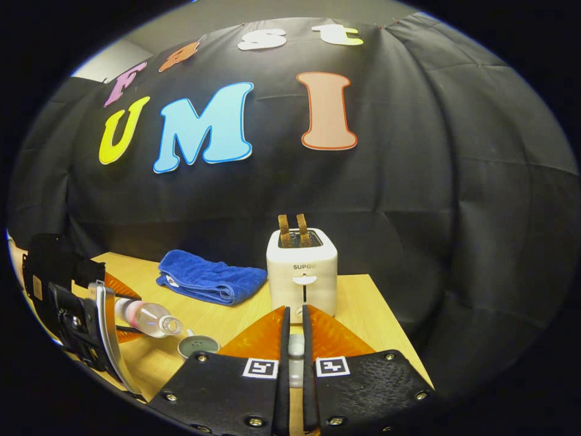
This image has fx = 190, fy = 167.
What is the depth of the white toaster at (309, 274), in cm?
31.9
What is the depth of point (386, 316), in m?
0.32
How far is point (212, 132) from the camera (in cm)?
46.2
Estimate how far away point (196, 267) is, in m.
0.53
